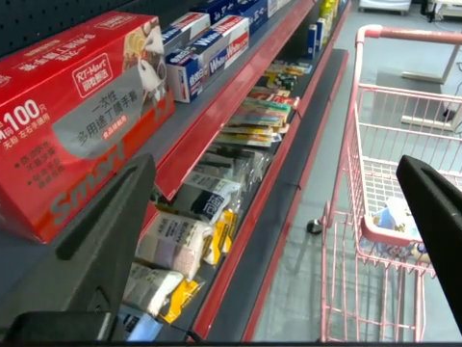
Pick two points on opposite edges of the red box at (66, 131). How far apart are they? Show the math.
True size: about 14.3 cm
Opposite edges: (29, 47), (94, 193)
Size in pixels = sqrt((94 - 29)^2 + (193 - 47)^2) = 160 px
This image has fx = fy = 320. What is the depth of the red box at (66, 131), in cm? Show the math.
Depth = focal length * true size / size in pixels = 320 * 14.3 / 160 = 28.6 cm
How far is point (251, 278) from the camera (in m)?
1.11
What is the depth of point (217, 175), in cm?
86.7
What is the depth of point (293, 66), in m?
1.46
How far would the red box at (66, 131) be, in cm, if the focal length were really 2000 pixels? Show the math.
Depth = focal length * true size / size in pixels = 2000 * 14.3 / 160 = 178.8 cm
